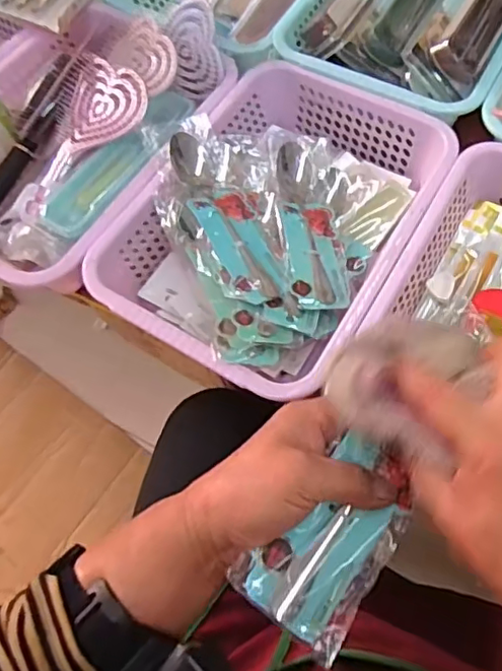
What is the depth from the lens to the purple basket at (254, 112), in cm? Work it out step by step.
Edge pixels: (350, 85), (190, 360)
Actual size across the view ≈ 31.8 cm
Apparent size = sqrt((350 - 190)^2 + (360 - 85)^2) = 318 px
Focal length ≈ 590 px
Depth = focal length * actual size / apparent size = 590 * 31.8 / 318 = 59.0 cm
